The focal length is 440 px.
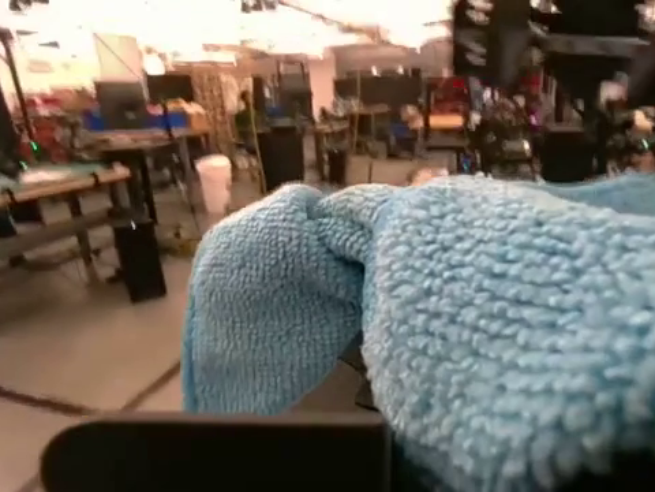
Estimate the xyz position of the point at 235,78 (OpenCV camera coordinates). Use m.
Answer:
(-1.101, -2.019, 5.458)

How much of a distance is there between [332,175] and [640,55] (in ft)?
18.348

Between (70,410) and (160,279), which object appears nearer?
(70,410)

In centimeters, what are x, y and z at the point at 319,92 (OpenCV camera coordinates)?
(-8.4, -190.7, 552.6)

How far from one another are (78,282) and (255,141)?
8.738 feet

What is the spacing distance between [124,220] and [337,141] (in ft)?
10.249

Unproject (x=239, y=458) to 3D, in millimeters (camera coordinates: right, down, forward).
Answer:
(-7, 17, 36)

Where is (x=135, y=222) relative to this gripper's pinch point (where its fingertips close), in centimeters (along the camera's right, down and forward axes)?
(-132.7, -18.3, 304.6)

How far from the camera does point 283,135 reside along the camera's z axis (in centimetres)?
561.0

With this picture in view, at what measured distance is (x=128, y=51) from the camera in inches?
180.66

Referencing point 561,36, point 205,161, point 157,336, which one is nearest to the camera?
point 561,36

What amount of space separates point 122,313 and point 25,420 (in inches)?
41.43

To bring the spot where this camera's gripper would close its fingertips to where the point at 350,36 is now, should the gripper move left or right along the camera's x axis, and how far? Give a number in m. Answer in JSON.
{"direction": "right", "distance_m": 0.259}

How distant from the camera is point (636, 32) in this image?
264 millimetres

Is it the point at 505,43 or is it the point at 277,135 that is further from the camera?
the point at 277,135

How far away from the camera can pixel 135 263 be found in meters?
3.196

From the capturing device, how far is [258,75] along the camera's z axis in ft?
17.926

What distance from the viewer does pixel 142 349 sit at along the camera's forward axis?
2.663 m

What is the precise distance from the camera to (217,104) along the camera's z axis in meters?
5.500

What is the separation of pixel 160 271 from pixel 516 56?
3.292 meters

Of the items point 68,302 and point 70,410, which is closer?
point 70,410

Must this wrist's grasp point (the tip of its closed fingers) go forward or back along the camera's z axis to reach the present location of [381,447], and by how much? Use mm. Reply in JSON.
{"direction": "back", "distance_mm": 74}

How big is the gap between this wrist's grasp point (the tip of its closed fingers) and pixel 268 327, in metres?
0.035

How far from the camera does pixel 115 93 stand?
4.044 meters

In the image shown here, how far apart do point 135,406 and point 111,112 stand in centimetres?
286.7

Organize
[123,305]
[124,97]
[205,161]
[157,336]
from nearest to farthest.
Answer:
1. [157,336]
2. [123,305]
3. [124,97]
4. [205,161]

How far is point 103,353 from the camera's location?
104.89 inches
